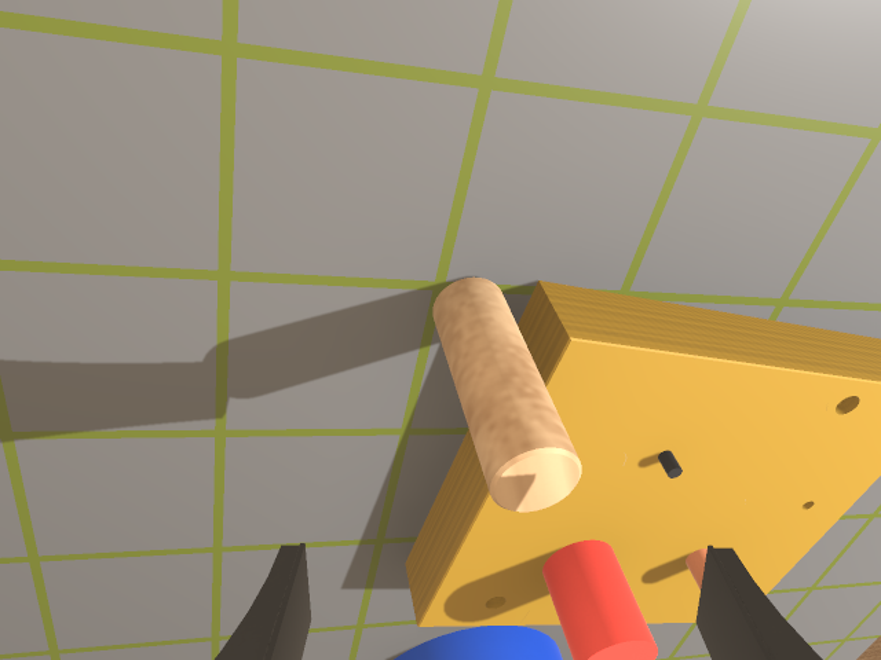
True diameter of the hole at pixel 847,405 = 0.3 inches
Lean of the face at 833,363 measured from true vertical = 0°
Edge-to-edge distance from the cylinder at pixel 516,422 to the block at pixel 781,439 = 0.3 inches
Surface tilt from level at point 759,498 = 0°
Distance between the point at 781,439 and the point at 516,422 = 4.5 inches
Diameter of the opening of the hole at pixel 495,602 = 0.3 inches
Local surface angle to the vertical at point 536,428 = 0°
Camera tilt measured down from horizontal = 50°
